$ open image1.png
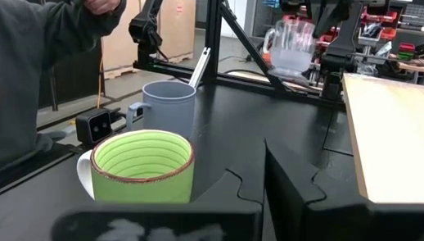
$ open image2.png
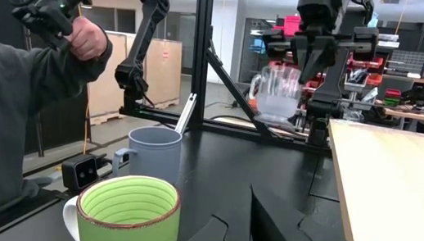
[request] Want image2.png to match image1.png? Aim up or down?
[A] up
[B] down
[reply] B
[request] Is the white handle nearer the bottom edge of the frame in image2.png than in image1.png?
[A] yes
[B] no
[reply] A
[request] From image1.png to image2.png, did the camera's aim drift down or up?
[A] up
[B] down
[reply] A
